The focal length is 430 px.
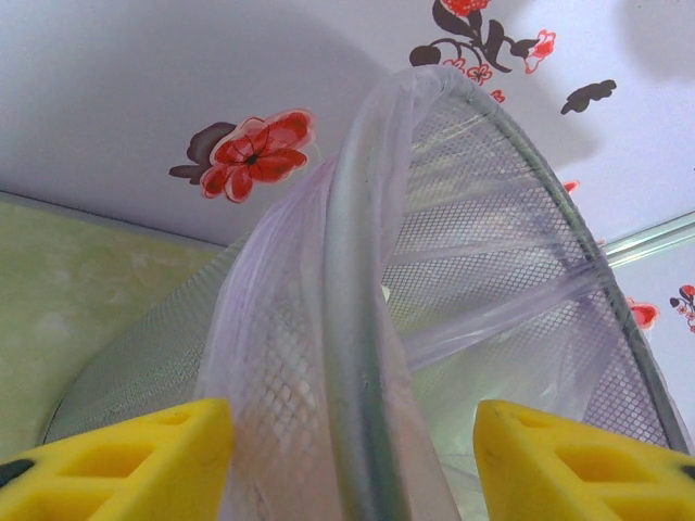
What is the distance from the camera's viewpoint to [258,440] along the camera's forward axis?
9.5 cm

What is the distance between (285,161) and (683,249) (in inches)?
25.07

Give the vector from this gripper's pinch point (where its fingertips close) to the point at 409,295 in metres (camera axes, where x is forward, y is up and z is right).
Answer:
(0.179, 0.007, 0.039)

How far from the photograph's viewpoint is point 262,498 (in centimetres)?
9.3

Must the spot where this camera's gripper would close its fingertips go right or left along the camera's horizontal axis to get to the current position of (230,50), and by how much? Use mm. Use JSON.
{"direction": "left", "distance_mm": 69}

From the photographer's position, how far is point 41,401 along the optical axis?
0.26 m

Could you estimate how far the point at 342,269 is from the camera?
0.09 m

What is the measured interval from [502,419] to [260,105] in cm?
26.4

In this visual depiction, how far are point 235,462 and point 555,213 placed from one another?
9.41 inches

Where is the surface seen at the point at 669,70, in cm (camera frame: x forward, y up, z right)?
(33.9, 15.2, 25.8)

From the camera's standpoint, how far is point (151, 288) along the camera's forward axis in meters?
0.35

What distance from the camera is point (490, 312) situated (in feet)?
0.90

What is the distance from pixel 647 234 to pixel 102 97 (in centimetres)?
73.3

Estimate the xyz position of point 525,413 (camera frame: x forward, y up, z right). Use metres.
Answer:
(0.082, -0.029, 0.034)

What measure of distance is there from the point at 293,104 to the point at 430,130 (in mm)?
109

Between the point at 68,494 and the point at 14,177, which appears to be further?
the point at 14,177

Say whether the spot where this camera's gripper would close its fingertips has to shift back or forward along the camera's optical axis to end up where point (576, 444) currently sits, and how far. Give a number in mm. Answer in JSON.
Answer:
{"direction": "back", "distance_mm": 26}

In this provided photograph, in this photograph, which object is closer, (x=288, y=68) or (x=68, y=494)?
(x=68, y=494)

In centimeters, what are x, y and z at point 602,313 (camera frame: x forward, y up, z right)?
(25.9, -3.2, 15.5)

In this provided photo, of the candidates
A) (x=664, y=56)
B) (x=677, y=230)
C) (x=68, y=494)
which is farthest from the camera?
(x=677, y=230)

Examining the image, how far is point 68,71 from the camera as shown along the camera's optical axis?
9.32 inches

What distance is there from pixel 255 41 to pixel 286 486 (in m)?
0.24

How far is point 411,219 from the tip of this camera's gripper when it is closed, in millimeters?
179

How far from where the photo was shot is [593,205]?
1.773 ft

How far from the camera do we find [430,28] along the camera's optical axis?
0.854 ft

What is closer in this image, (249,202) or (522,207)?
(522,207)

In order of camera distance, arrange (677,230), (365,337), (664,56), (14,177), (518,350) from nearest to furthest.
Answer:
(365,337) → (518,350) → (14,177) → (664,56) → (677,230)
